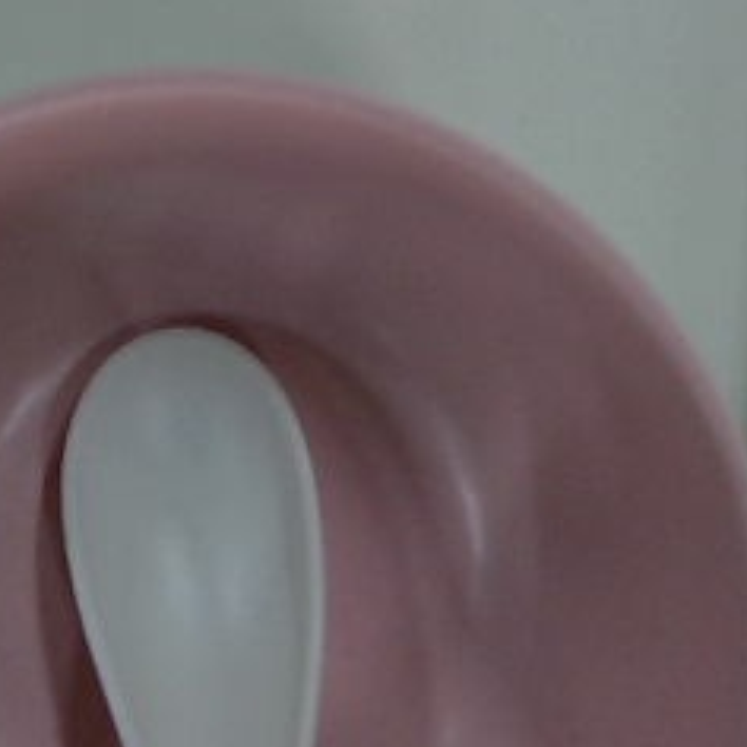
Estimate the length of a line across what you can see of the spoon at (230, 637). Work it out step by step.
Actual span: about 3.7 cm
Endpoints: (87, 637), (321, 637)
Span in pixels = 321 - 87 = 234 px
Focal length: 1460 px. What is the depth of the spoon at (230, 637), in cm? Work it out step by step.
Depth = focal length * actual span / span in pixels = 1460 * 3.7 / 234 = 23.1 cm
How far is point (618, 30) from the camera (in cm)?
27.3
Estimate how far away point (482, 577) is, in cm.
23.4
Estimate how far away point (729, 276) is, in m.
0.273
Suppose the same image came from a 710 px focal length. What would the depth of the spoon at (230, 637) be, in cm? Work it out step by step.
Depth = focal length * actual span / span in pixels = 710 * 3.7 / 234 = 11.2 cm
